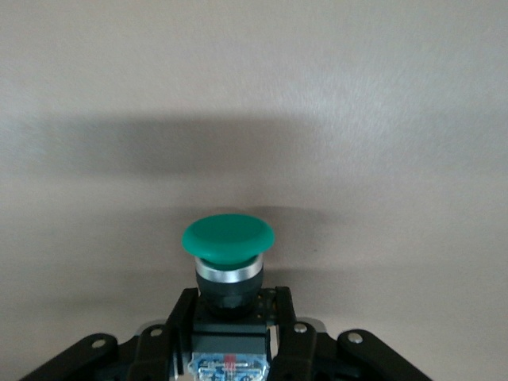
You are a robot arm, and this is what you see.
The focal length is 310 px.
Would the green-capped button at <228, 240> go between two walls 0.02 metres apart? No
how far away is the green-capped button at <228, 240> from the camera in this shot Depth: 0.121 metres.
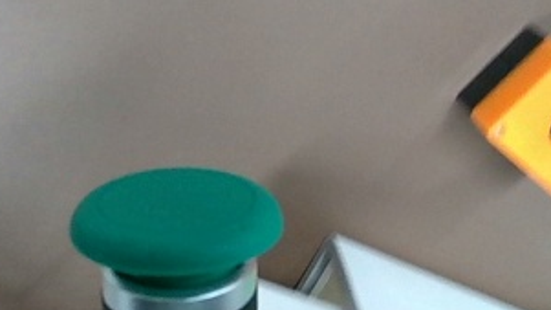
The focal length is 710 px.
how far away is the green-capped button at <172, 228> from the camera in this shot Depth: 0.123 metres.
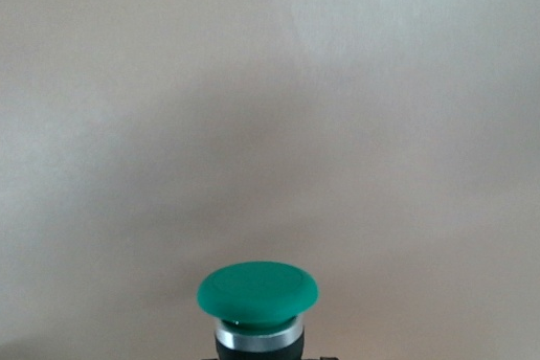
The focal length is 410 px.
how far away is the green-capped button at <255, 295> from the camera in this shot Depth: 0.124 metres.
